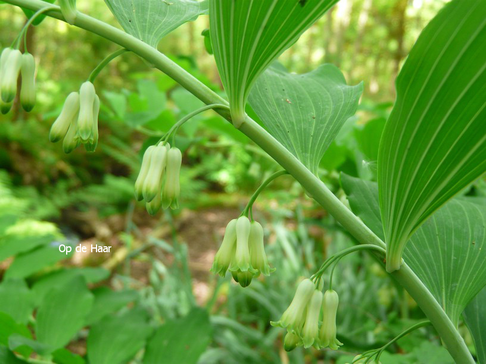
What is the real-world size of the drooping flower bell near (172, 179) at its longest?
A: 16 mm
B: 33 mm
A
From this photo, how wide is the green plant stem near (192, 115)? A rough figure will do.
1 mm
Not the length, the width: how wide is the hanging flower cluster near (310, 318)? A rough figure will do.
17 mm
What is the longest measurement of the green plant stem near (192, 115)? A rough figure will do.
18 mm
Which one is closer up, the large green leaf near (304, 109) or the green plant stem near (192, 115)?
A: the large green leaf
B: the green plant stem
B
